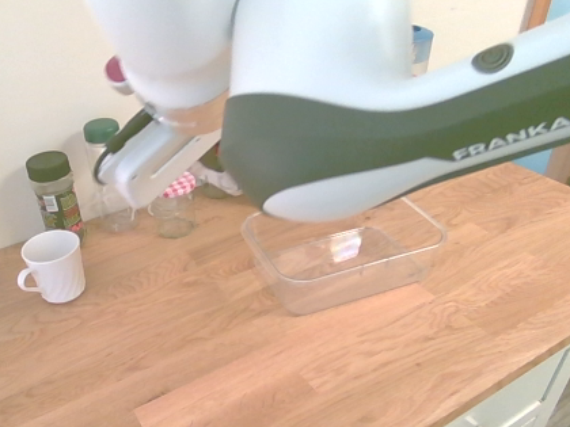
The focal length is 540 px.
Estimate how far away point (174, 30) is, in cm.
26.9
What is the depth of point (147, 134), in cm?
40.4
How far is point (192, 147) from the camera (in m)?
0.443
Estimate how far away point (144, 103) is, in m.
0.363
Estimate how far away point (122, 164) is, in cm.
40.5
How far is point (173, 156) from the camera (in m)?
0.436
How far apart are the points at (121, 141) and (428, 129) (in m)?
0.232
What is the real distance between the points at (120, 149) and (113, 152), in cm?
0.6
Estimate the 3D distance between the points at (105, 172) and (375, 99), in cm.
22.9
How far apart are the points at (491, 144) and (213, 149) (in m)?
0.305
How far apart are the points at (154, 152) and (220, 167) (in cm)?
15.3
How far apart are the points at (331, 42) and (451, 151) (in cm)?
7.2
